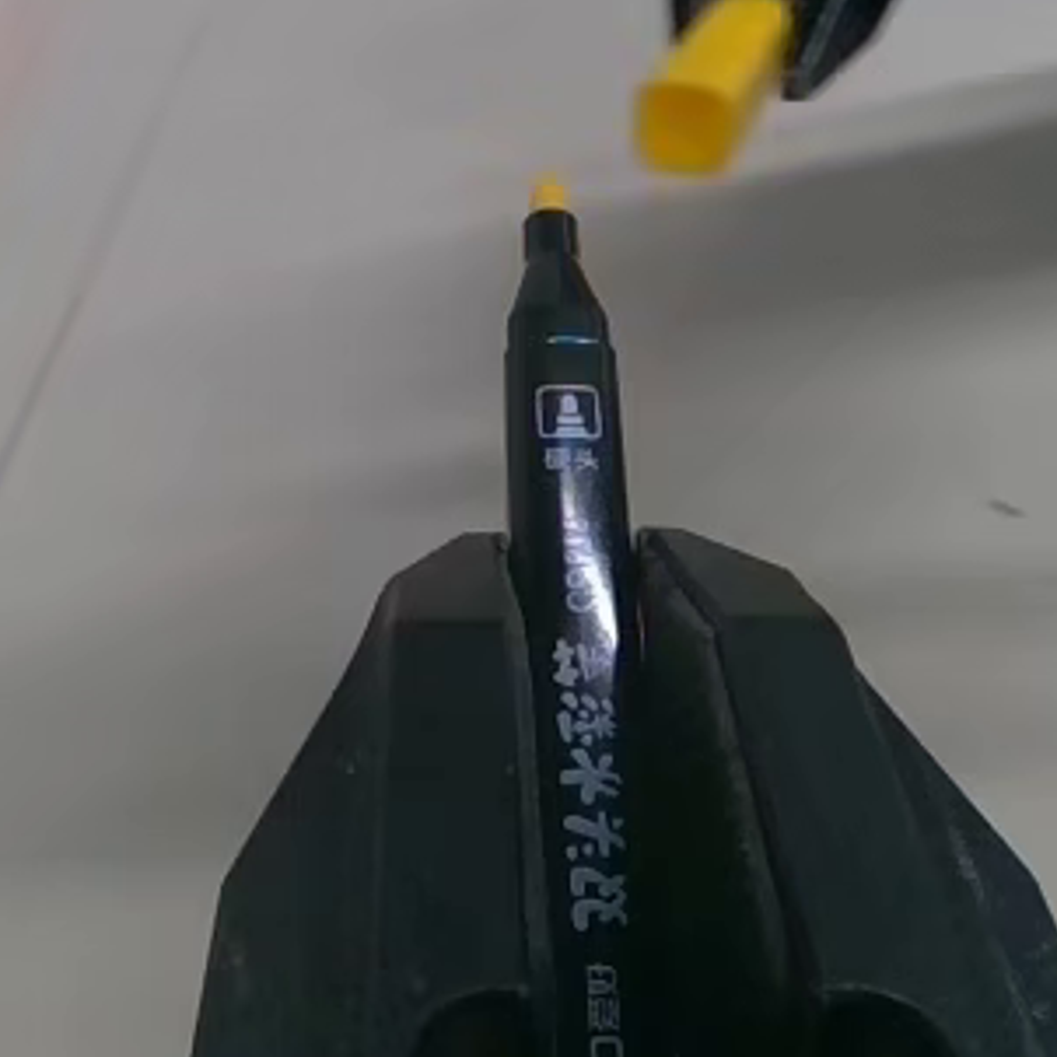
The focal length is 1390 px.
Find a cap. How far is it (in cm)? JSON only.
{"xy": [715, 85], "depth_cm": 13.7}
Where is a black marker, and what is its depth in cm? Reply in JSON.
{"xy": [568, 537], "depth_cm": 9.3}
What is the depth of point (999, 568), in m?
0.216
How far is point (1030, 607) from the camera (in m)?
0.209
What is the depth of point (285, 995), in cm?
6.0
